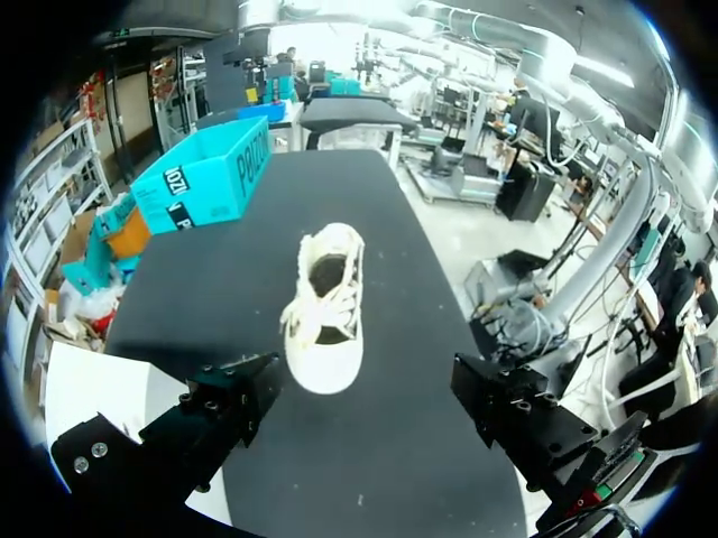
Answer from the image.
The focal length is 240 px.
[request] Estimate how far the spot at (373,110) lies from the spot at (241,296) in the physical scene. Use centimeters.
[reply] 170.4cm.
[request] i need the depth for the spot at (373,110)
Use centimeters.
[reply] 145.7cm.
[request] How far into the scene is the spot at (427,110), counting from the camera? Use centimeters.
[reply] 315.0cm.
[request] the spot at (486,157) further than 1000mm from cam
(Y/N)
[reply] Y.
